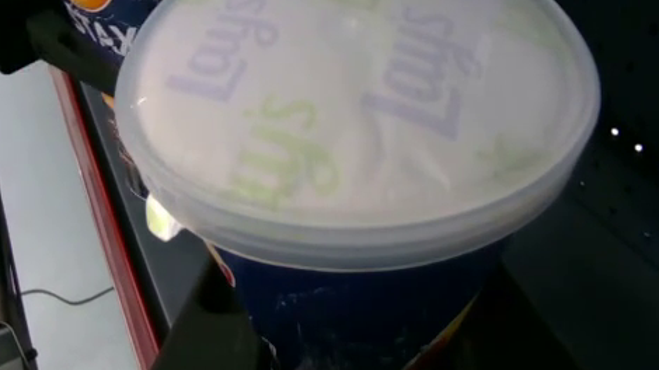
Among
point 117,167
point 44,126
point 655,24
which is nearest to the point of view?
point 655,24

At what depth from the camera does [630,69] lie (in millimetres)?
278

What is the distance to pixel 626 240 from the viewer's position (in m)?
0.301

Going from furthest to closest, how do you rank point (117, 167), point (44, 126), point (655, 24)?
point (44, 126) > point (117, 167) > point (655, 24)

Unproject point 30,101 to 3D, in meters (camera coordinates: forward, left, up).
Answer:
(1.680, 1.139, 0.318)

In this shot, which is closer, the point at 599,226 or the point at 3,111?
the point at 599,226

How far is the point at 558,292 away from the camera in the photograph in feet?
0.931

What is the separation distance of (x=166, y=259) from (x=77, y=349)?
1.049 m

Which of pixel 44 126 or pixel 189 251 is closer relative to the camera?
pixel 189 251

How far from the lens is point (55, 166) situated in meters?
1.471

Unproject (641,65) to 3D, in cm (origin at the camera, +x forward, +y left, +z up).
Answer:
(27.2, -17.9, 6.9)

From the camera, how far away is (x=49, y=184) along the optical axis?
1.428 metres

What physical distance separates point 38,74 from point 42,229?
78.1 centimetres

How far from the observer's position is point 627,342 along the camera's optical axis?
26.2 centimetres

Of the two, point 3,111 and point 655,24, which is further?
point 3,111

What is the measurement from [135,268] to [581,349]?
0.910ft

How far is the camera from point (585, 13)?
289 millimetres

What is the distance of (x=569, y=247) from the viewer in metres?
0.303

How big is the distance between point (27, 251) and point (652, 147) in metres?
1.491

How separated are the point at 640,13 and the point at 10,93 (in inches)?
80.81

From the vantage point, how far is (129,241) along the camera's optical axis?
31.8 cm

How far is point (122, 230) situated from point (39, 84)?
1766 millimetres

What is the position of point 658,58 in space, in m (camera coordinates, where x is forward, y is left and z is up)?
(0.262, -0.181, 0.070)
